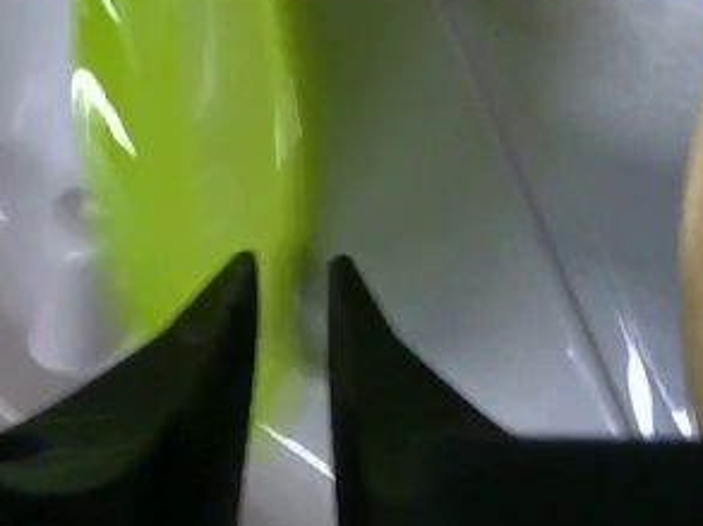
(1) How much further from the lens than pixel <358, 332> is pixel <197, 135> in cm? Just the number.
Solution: 9.0
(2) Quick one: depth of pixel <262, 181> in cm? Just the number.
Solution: 17.4
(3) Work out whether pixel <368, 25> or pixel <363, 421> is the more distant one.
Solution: pixel <368, 25>
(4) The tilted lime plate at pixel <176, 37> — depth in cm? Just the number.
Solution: 19.6
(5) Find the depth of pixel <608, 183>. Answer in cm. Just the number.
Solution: 18.7
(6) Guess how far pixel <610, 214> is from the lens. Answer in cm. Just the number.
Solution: 18.9
